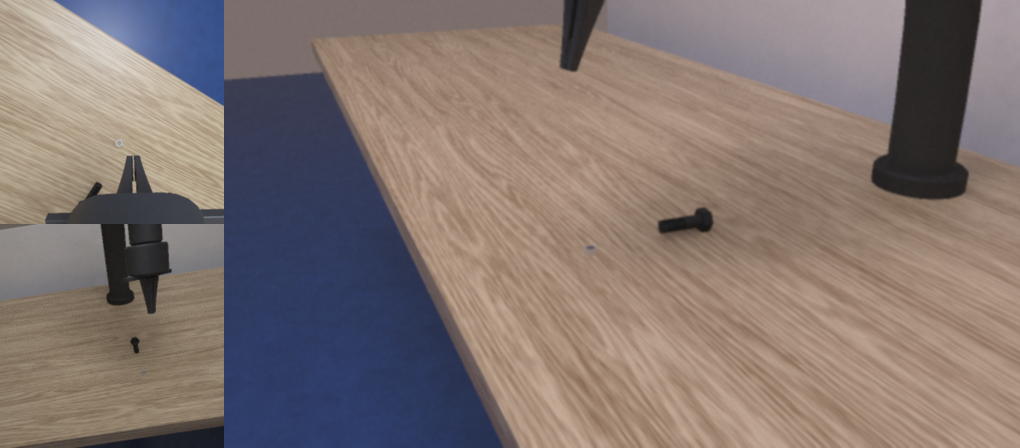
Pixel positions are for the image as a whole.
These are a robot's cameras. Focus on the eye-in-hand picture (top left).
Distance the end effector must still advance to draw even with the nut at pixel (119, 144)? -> 14 cm
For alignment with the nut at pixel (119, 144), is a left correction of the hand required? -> Yep
